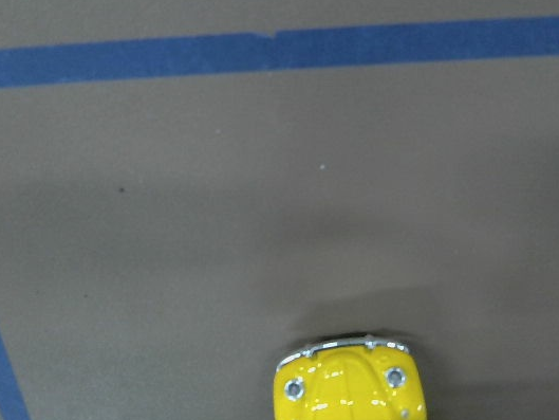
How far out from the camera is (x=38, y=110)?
13.9cm

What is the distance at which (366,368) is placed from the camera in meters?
0.151

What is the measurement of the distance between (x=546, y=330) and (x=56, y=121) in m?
0.170

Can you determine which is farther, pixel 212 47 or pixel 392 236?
pixel 392 236

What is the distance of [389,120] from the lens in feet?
0.452

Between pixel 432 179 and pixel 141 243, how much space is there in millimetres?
92

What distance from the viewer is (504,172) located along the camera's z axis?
14.3cm

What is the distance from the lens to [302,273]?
158 mm

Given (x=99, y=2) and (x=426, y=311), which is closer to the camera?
(x=99, y=2)

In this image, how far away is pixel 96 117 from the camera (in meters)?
0.140

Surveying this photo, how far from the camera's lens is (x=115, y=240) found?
0.155 m

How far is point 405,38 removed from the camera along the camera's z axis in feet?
0.423

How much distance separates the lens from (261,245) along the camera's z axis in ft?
0.506

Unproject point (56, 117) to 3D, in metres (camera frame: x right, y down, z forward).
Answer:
(-0.063, -0.026, 0.140)

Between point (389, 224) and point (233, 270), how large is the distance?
52mm

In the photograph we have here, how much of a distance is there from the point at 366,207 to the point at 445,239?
0.091ft

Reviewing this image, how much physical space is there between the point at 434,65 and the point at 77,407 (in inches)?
6.63

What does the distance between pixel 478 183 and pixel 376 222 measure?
3.2cm

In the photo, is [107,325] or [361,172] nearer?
[361,172]

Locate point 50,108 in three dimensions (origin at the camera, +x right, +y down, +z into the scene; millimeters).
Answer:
(-64, -28, 139)

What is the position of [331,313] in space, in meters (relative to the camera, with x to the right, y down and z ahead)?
(0.017, 0.035, 0.164)
